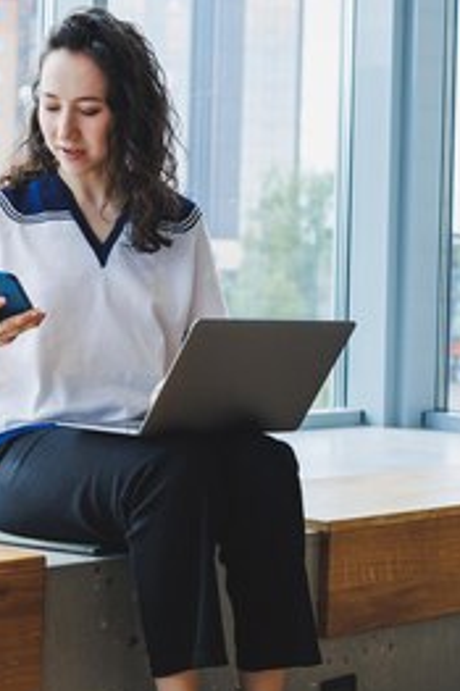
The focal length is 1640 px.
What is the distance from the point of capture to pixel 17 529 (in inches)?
97.0

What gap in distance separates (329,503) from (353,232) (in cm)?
232

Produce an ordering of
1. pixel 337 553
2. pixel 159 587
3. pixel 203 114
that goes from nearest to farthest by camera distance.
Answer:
pixel 159 587
pixel 337 553
pixel 203 114

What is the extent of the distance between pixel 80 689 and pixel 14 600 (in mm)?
228

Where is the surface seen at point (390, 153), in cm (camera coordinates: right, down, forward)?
(50, -60, 511)

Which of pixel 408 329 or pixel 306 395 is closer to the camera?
pixel 306 395

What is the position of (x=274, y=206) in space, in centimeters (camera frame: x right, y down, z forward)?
(14, -43, 501)

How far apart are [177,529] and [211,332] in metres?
0.29

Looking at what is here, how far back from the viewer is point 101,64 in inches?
98.4

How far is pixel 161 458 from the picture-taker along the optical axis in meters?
2.29

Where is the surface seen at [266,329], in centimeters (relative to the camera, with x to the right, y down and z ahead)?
(5, -2, 226)

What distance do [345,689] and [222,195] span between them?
2.25 metres

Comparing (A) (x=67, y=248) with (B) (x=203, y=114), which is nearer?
(A) (x=67, y=248)

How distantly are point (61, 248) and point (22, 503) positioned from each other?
1.28 ft

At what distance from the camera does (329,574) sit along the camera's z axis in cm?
279

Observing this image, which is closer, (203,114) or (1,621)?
(1,621)

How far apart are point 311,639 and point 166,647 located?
23cm

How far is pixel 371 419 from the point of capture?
520 cm

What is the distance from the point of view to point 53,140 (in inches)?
98.4

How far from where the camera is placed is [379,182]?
515cm

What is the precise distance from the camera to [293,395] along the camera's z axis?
2409 mm

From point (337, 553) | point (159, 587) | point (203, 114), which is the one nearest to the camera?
point (159, 587)

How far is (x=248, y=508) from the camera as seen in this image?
2327 millimetres
